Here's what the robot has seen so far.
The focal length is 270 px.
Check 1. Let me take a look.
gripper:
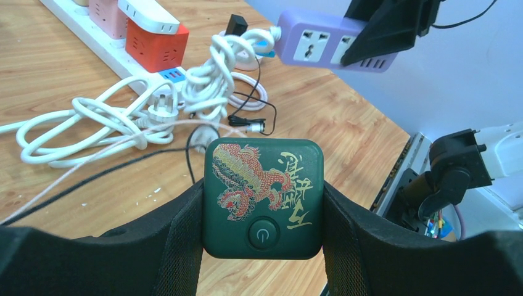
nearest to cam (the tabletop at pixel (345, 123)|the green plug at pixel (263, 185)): the green plug
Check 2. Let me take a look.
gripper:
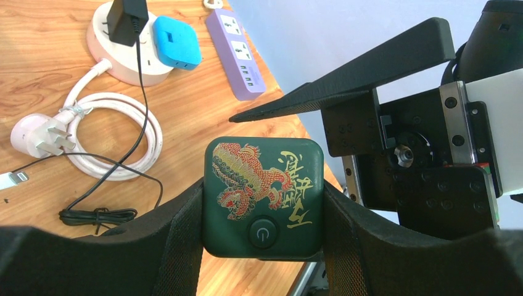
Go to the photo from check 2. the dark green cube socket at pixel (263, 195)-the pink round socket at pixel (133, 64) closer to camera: the dark green cube socket
